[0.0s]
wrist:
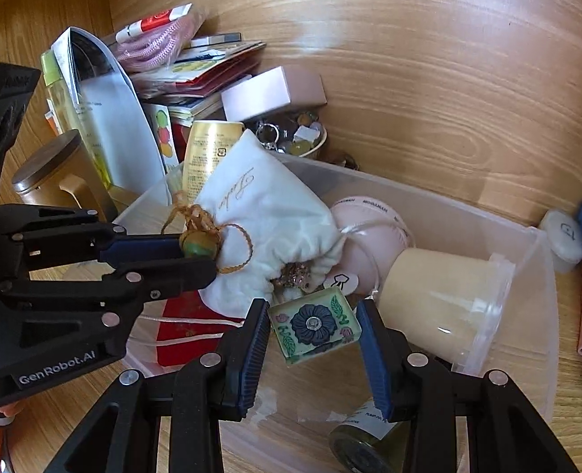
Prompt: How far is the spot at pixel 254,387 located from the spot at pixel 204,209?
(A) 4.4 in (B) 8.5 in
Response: A

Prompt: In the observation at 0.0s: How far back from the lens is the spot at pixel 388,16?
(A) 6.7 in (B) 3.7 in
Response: A

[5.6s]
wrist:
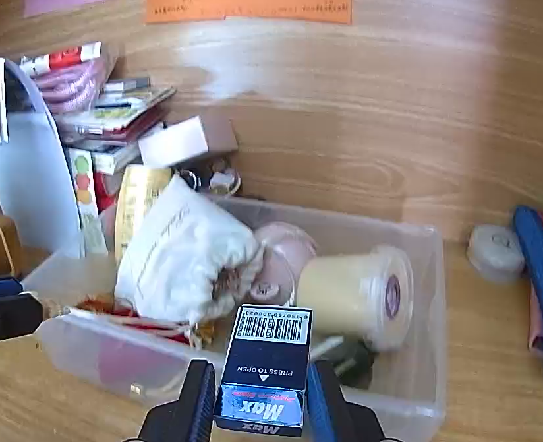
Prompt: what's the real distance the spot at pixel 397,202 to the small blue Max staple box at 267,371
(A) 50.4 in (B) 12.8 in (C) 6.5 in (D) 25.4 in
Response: B

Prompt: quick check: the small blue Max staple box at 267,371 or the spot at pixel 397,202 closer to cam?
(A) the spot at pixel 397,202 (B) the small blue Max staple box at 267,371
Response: B

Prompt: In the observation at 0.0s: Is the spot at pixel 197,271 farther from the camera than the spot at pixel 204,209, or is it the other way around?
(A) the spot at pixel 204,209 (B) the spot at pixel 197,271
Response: A

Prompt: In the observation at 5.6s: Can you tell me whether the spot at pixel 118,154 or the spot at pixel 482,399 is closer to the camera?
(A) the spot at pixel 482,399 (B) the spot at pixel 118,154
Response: A

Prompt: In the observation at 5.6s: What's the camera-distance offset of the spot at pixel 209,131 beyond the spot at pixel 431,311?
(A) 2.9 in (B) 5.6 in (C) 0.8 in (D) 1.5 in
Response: B

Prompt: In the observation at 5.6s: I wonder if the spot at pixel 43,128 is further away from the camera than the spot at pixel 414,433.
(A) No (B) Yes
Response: B

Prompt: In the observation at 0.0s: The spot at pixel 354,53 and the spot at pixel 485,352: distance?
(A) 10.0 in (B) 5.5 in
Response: A

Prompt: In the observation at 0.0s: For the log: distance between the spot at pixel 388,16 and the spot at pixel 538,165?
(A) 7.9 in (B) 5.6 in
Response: A

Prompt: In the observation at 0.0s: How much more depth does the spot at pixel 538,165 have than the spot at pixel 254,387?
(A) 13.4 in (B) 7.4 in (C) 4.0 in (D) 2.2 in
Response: C

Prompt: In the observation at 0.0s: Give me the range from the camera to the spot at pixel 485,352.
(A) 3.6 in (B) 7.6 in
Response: A

